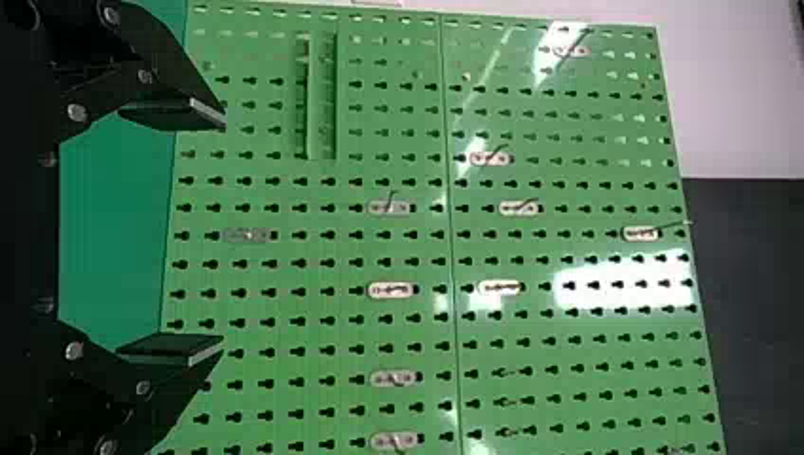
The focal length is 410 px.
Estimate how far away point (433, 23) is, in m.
0.94
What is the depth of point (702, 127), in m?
1.11
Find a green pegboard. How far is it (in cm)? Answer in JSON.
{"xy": [370, 93], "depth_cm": 88.6}
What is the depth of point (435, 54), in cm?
92.3
